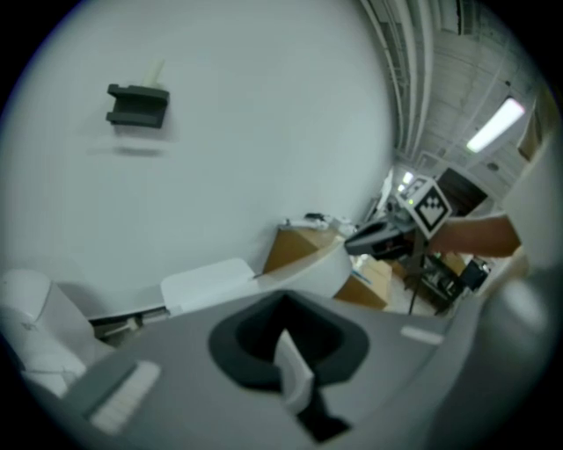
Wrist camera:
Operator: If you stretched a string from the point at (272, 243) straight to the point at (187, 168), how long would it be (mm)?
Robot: around 751 mm
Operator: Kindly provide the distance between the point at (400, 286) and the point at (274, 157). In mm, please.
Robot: around 3034 mm
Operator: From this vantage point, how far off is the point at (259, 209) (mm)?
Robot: around 737 mm
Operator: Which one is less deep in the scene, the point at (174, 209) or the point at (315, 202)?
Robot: the point at (174, 209)
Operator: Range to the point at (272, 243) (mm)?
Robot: around 1006 mm
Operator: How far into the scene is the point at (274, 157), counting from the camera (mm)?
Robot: around 610 mm
